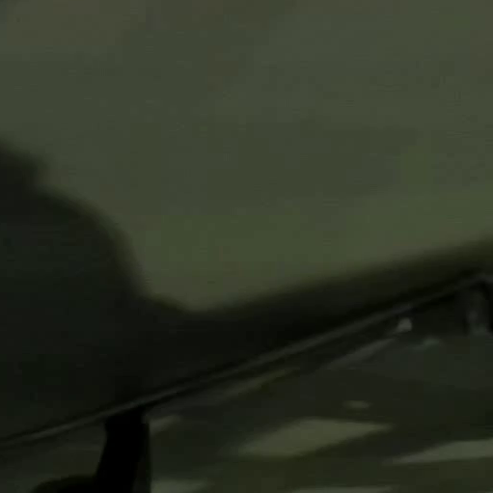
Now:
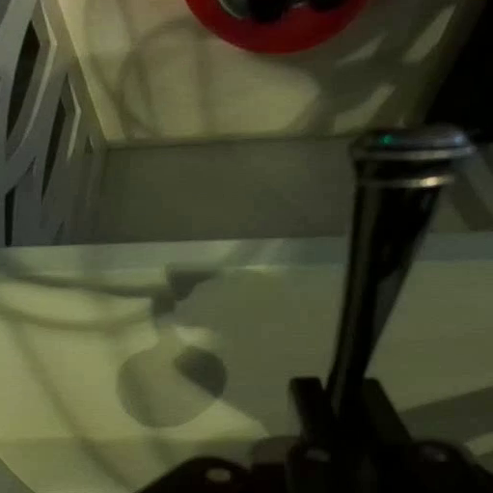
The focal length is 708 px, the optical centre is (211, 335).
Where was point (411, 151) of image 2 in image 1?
moved
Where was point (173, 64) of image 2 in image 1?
out of view
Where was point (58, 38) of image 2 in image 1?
out of view
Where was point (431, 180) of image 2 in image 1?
moved
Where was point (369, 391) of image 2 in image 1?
on the gripper
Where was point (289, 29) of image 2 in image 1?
out of view
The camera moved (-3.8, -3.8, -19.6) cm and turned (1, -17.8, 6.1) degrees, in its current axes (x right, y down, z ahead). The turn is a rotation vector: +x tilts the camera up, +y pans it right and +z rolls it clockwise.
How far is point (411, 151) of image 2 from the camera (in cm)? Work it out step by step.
Match in image 1: it moved, so can't triangulate
Depth by eye ~ 10.7 cm
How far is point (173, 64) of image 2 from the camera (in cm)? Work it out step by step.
Match in image 1: out of view, so can't triangulate
Depth by eye ~ 52.6 cm
